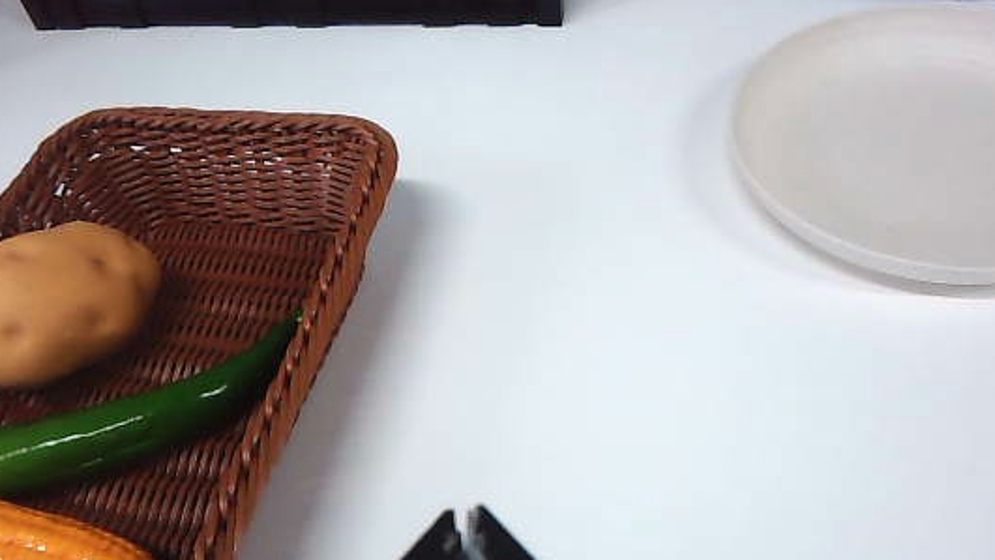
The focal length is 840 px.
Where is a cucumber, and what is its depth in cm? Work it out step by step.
Position in the image: (115, 426)
Opposite edges: (125, 396), (148, 455)
Size in the image = √((148 - 125)² + (455 - 396)²) = 63 px
Actual size ≈ 2.6 cm
Distance = focal length · actual size / size in the image = 840 · 2.6 / 63 = 34.7 cm
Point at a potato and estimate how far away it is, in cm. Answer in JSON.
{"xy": [55, 298], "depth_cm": 35.1}
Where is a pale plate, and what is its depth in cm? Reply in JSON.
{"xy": [902, 137], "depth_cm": 43.7}
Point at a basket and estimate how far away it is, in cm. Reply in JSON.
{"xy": [343, 248], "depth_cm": 36.0}
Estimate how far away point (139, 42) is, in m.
0.60
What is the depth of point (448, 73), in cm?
53.1
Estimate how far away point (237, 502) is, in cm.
29.0
